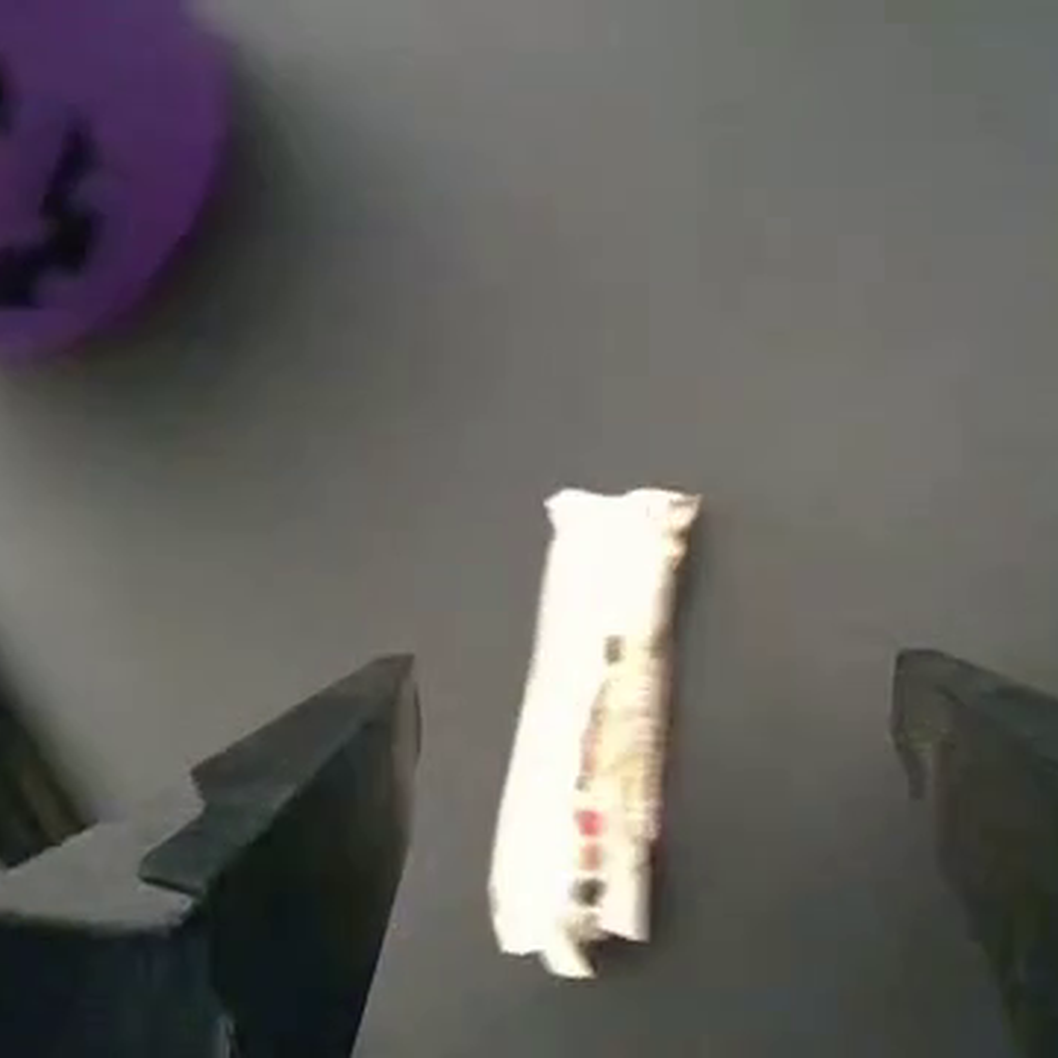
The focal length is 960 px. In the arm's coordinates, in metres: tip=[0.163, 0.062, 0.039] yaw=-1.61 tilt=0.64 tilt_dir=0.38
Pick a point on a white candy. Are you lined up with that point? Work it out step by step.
White candy: pixel (601, 727)
Where the gripper would land if lowered vertically: (720, 721)
Offset right in the picture ~ -0.016 m
Offset up in the picture ~ -0.002 m
Picture right, in the arm's axes = (cos(yaw), sin(yaw)) = (cos(-1.61), sin(-1.61)) = (-0.039, -0.999)
Picture up, in the arm's axes = (-sin(yaw), cos(yaw)) = (0.999, -0.039)
Move = offset right * picture right + offset up * picture up = -0.016 * (-0.039, -0.999) + (-0.002) * (0.999, -0.039) = (-0.001, 0.016) m
Goal = tip + move = (0.163, 0.062) + (-0.001, 0.016) = (0.162, 0.078) m
Distance to move = sqrt((-0.001)**2 + 0.016**2) = 0.016 m
Lined up (within 0.02 m)? 0.016 < 0.02, so yes
